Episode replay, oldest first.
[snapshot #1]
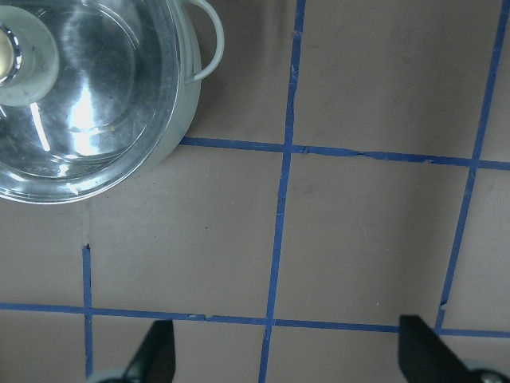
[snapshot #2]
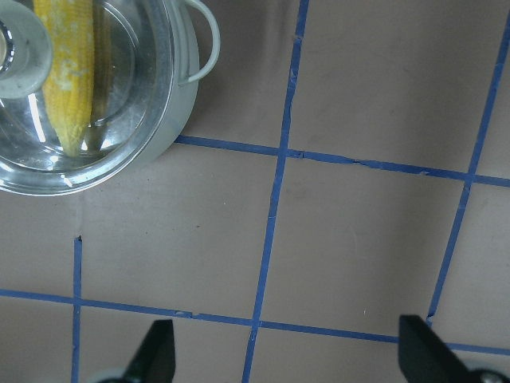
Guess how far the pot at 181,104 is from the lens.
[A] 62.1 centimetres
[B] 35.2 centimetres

B

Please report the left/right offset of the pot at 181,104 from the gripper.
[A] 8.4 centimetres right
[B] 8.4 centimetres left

B

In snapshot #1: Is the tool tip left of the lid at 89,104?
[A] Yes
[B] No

B

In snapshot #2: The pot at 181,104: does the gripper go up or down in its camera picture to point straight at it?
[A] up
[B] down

A

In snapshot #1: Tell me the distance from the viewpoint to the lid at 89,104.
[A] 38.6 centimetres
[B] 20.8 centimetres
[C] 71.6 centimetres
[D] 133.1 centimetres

A

